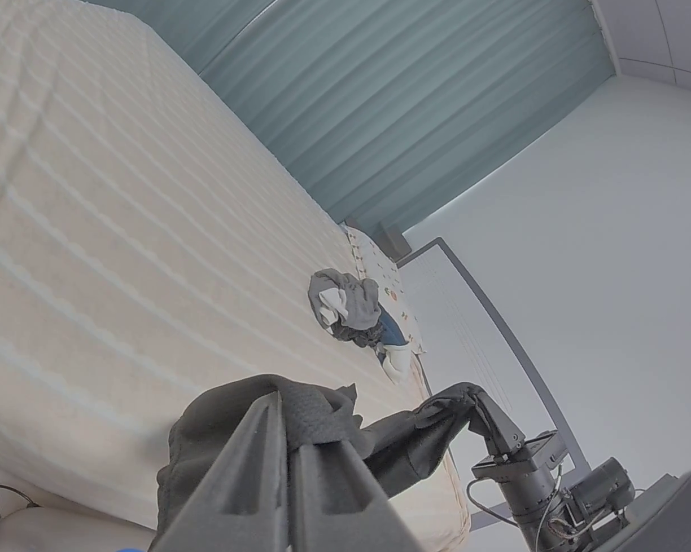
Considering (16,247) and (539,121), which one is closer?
(16,247)

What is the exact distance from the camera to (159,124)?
1.832 ft

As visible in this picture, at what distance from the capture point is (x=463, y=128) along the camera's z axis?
69.63 inches

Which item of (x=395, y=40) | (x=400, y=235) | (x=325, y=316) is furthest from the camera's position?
(x=400, y=235)

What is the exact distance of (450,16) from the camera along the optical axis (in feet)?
4.34

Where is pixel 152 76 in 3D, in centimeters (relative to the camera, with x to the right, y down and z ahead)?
(-57.4, -61.8, 64.8)

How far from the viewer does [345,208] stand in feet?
6.55

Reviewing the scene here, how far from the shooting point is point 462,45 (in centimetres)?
143.8

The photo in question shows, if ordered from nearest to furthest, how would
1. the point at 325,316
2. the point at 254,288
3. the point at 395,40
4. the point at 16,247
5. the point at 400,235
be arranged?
the point at 16,247, the point at 254,288, the point at 325,316, the point at 395,40, the point at 400,235

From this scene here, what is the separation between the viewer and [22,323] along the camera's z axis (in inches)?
6.67

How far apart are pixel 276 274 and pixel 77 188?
47.1 cm

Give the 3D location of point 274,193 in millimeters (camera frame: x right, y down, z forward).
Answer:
(-259, -309, 1039)

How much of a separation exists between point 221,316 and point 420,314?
1.28 meters

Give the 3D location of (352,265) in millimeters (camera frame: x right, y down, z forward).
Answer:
(34, -47, 1387)

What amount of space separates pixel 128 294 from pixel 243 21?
5.533ft

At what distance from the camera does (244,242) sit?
63.7cm

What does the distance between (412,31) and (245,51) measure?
0.97 meters

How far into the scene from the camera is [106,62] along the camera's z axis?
0.46 m

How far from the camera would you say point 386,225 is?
2.13 meters

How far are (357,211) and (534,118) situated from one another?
1476 mm

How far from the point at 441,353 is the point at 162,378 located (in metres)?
1.27

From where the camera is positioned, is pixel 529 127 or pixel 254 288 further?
pixel 529 127

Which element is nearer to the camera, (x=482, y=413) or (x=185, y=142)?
(x=482, y=413)
